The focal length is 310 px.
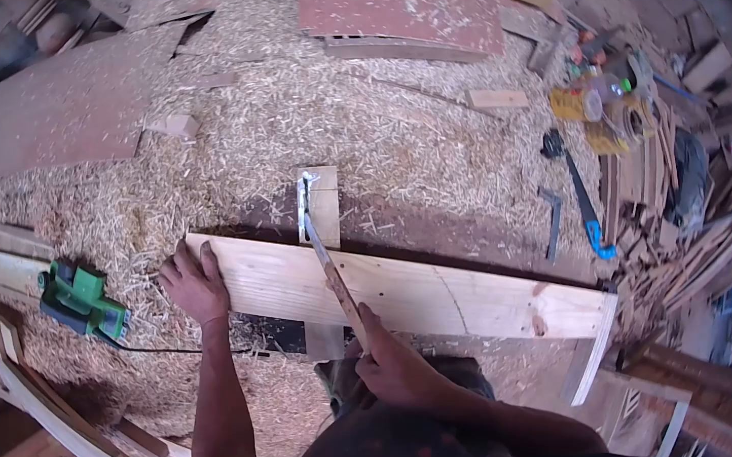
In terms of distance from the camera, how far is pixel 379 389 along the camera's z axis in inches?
11.96

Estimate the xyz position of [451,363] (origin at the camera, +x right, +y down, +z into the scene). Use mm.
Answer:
(221, 329, 706)

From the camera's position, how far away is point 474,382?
59.6 cm

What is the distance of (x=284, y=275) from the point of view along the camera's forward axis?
53.7 cm

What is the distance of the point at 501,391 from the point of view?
5.174ft

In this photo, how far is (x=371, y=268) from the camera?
574 mm

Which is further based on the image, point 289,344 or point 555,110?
point 555,110

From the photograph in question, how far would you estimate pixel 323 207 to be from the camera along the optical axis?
1.916 ft

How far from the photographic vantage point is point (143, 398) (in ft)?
1.81

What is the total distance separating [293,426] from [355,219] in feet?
3.84

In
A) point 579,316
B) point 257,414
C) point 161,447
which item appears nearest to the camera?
point 161,447

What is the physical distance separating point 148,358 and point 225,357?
32.1cm

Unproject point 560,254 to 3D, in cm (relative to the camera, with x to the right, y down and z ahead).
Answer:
(56.5, 5.8, 77.0)

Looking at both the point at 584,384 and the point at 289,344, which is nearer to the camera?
the point at 289,344

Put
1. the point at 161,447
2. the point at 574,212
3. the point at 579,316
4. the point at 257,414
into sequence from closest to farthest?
the point at 161,447 → the point at 579,316 → the point at 574,212 → the point at 257,414

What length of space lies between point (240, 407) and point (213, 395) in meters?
0.05

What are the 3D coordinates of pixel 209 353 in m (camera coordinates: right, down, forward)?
(-0.244, 0.193, 0.414)

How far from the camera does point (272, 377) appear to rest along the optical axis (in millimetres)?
1054

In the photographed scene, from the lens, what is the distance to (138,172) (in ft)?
1.60

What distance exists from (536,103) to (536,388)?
1689mm

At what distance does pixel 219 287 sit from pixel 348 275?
23.5 centimetres

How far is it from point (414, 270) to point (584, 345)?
700mm

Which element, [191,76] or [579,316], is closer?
[191,76]
